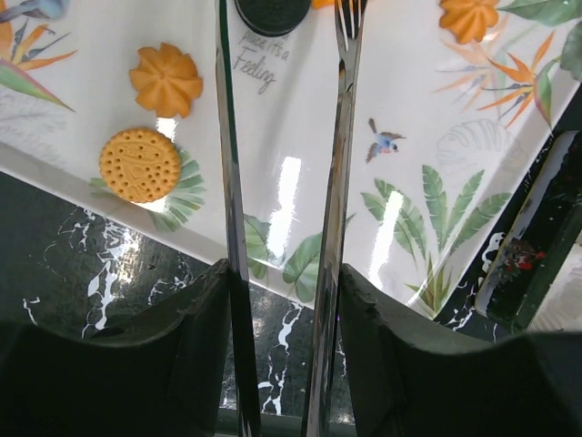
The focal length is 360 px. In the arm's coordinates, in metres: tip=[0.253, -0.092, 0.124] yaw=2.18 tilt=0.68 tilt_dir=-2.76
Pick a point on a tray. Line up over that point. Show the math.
Tray: pixel (283, 137)
Spot straight below the gripper: (262, 217)
Gap right in the picture ≈ 0.014 m
Gap up in the picture ≈ 0.056 m
Picture right, in the arm's axes = (cos(yaw), sin(yaw)) = (cos(2.18), sin(2.18)) = (-0.572, 0.820)
Picture up, in the arm's axes = (-sin(yaw), cos(yaw)) = (-0.820, -0.572)
Move = gap right · picture right + gap up · picture up = 0.014 · (-0.572, 0.820) + 0.056 · (-0.820, -0.572) = (-0.054, -0.021) m
New position = tip + move = (0.253, -0.092) + (-0.054, -0.021) = (0.199, -0.113) m
Length of the move = √((-0.054)² + (-0.021)²) = 0.058 m
Lined up before the move (within 0.02 m)? 0.058 ≥ 0.02, so no
